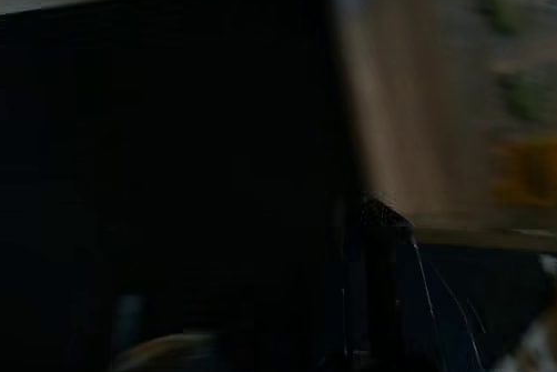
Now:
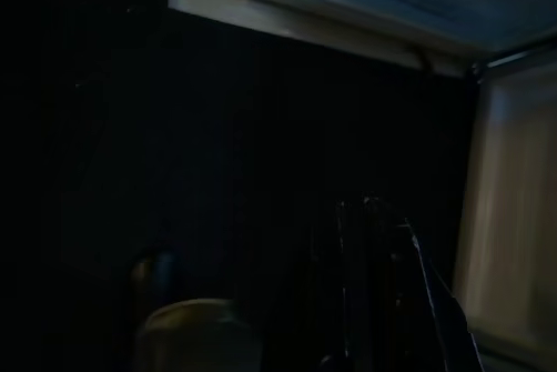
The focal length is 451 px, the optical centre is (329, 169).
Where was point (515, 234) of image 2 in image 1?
[405, 122]
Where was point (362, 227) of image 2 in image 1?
on the gripper
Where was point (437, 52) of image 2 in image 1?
out of view
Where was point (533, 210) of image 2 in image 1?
[413, 92]
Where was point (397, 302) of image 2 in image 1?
on the gripper
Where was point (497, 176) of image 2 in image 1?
[370, 66]
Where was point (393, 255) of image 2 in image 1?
on the gripper
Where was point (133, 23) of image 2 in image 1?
out of view
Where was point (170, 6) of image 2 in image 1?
out of view
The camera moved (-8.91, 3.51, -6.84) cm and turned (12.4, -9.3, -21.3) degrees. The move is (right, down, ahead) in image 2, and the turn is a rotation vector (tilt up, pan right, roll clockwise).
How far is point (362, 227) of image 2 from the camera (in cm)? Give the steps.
In image 1: it moves with the camera, so can't triangulate
Estimated depth ≈ 8.5 cm
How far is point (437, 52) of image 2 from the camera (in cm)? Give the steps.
In image 1: out of view, so can't triangulate
Estimated depth ≈ 86.2 cm
